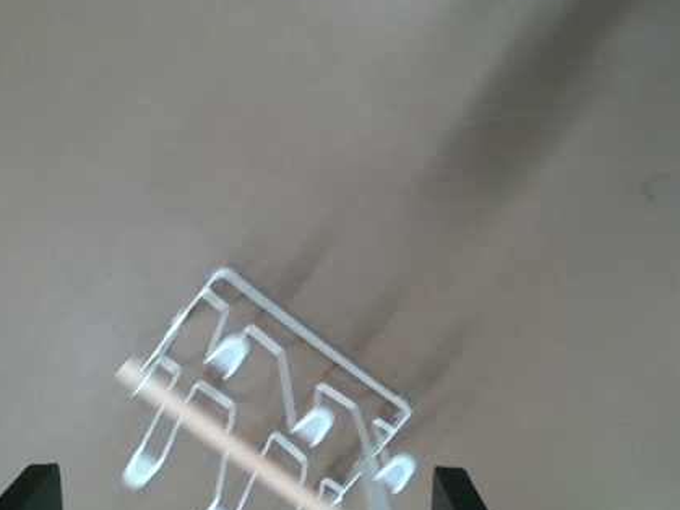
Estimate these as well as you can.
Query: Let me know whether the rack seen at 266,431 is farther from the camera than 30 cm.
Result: Yes.
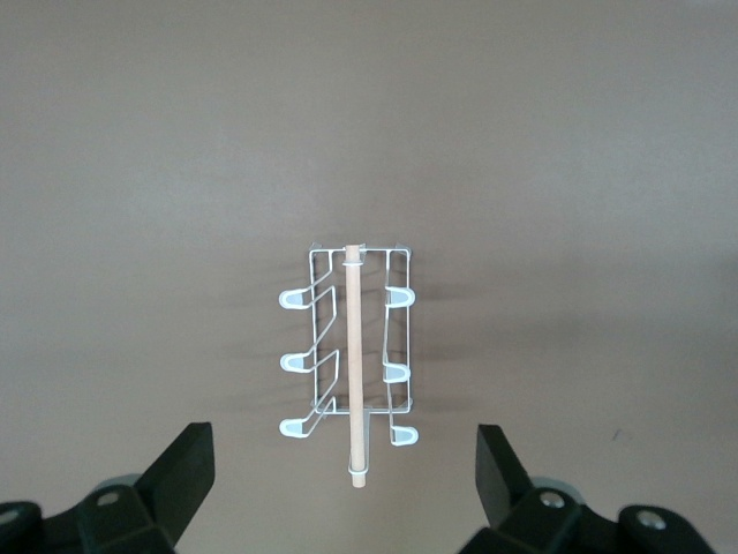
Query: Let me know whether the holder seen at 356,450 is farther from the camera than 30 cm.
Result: Yes.
